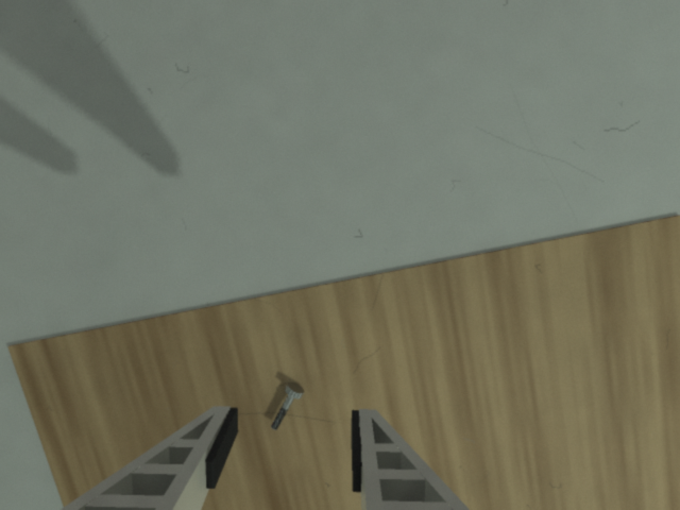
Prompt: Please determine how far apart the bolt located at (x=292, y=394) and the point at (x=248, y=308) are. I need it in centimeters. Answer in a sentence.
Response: The straight-line distance between the bolt located at (x=292, y=394) and the point at (x=248, y=308) is 3.6cm.

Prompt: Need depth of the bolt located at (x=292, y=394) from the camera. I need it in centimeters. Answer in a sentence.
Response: The camera is separated from the bolt located at (x=292, y=394) by 16.7cm.

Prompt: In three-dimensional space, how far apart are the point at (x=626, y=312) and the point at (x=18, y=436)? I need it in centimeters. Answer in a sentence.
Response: distance from the point at (x=626, y=312) to the point at (x=18, y=436) is roughly 24.4cm

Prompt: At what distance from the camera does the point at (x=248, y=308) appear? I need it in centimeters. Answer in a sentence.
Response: In camera coordinates, the point at (x=248, y=308) has a depth of 16.9cm.

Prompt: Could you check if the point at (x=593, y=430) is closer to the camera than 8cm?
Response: no

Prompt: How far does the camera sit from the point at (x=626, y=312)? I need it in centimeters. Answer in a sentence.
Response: As far as I can tell, the point at (x=626, y=312) is 16.8cm from the camera.

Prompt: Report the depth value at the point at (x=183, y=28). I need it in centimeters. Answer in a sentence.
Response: The depth of the point at (x=183, y=28) is 15.3cm.

